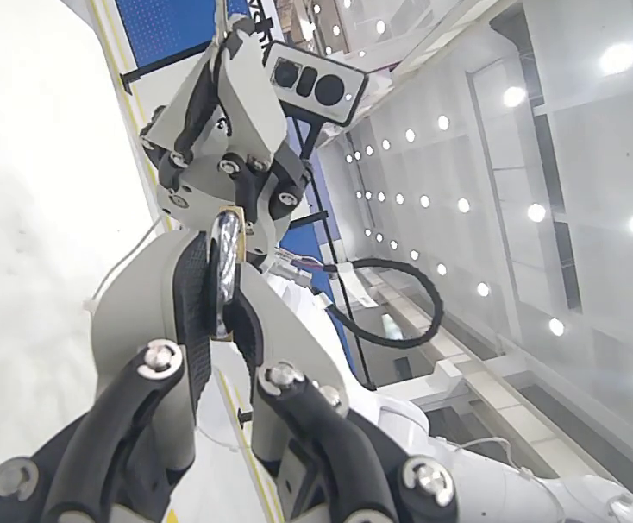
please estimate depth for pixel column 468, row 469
631 mm
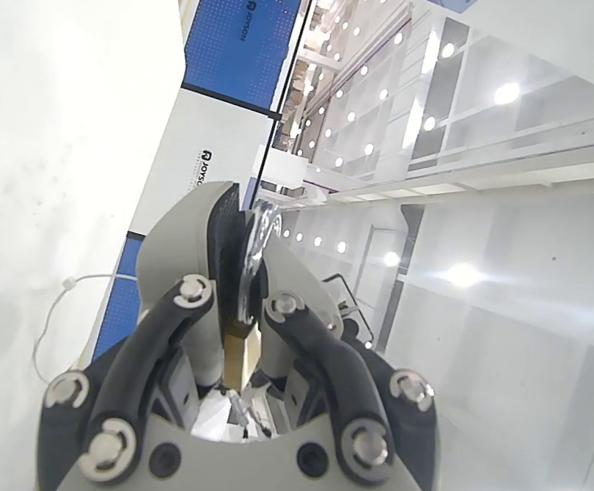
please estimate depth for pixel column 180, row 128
2961 mm
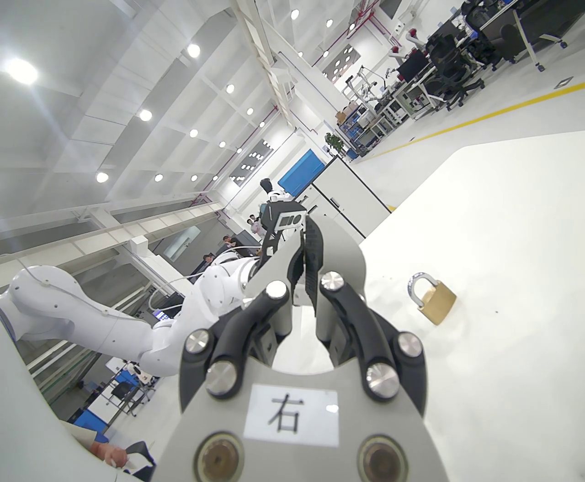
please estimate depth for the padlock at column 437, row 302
259 mm
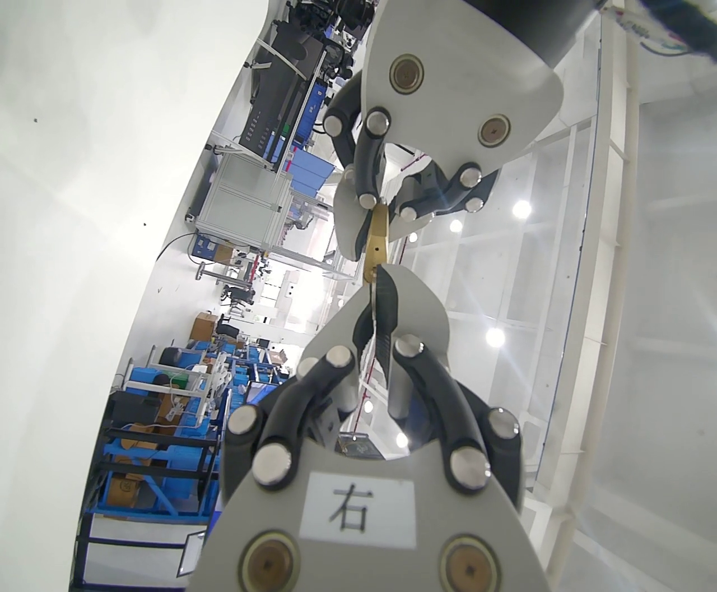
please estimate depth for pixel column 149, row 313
2334 mm
